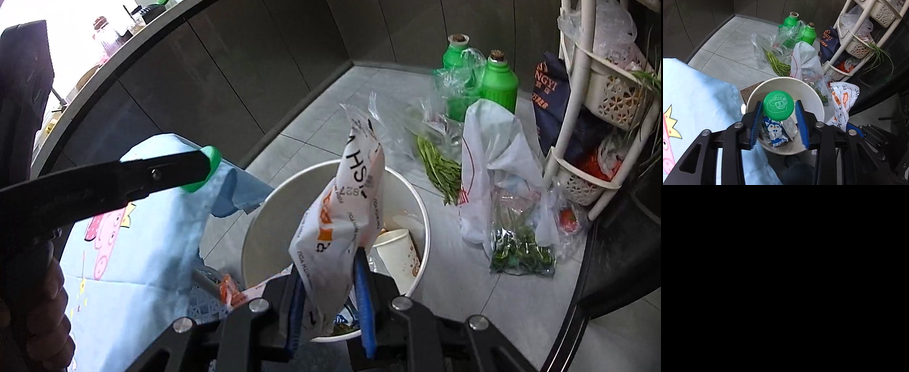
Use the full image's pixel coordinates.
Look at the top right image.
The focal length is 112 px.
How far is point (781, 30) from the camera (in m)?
0.769
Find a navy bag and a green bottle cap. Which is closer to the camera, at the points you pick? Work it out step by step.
Navy bag: pixel (827, 42), depth ≈ 73.2 cm
Green bottle cap: pixel (779, 106), depth ≈ 12.1 cm
Depths: 12.1 < 73.2
Closer to the camera: green bottle cap
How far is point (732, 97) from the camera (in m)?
0.180
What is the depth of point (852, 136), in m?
0.058
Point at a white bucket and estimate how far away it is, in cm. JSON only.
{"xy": [811, 90], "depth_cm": 29.0}
